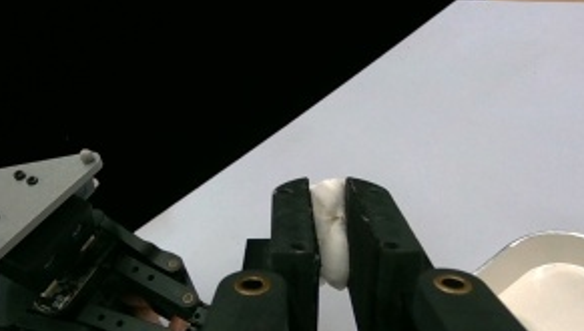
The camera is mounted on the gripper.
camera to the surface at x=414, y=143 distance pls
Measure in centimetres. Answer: 36.8 cm
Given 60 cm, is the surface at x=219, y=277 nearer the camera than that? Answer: Yes
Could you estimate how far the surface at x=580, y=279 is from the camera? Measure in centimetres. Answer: 21.0 cm
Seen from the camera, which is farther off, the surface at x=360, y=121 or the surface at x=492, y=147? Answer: The surface at x=360, y=121
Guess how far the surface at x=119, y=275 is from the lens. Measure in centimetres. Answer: 21.5 cm
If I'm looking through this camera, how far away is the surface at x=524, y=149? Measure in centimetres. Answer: 29.9 cm
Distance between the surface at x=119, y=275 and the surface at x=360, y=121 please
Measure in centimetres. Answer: 29.1 cm
